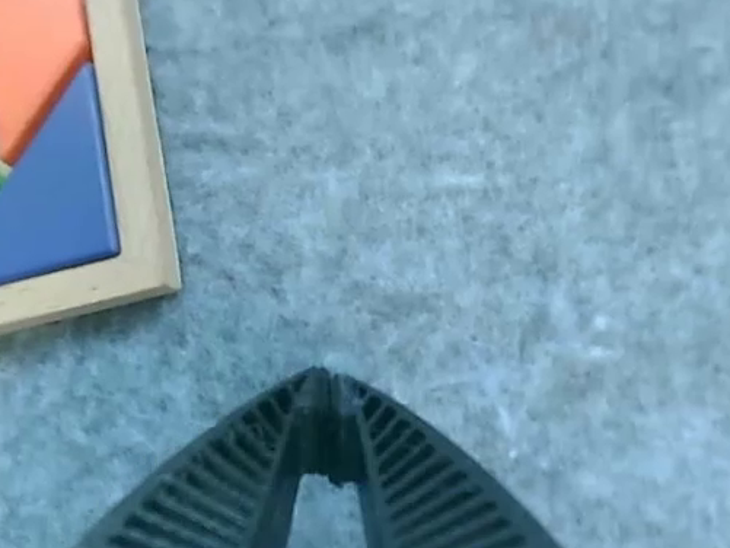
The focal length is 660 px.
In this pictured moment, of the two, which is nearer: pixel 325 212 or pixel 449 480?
pixel 449 480

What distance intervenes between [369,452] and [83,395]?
80 millimetres

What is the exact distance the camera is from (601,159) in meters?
0.140

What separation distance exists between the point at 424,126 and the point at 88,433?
0.335 ft

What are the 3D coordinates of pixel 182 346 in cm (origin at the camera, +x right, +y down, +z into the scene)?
(-4.1, 1.6, 14.9)

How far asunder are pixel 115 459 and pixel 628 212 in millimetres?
123

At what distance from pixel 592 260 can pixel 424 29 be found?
2.56 inches

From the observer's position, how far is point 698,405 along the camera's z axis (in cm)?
12.9

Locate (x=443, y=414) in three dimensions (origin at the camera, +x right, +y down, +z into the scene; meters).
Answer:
(0.016, 0.029, 0.137)

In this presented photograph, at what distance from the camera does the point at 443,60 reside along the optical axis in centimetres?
15.0

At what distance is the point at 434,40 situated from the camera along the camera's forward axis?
0.495ft

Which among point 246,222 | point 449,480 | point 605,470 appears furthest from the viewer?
point 246,222

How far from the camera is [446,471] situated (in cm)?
9.8

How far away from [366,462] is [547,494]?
0.049 meters

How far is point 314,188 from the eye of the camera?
0.491 feet

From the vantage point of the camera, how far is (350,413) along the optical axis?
11.3cm

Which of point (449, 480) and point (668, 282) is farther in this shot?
point (668, 282)

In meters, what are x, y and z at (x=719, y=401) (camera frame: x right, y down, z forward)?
(0.069, 0.025, 0.129)

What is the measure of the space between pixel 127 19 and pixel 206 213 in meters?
0.051

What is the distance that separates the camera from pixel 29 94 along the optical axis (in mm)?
155

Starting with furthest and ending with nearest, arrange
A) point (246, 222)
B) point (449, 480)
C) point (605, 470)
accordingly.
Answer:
point (246, 222), point (605, 470), point (449, 480)

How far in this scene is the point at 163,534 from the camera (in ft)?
0.280
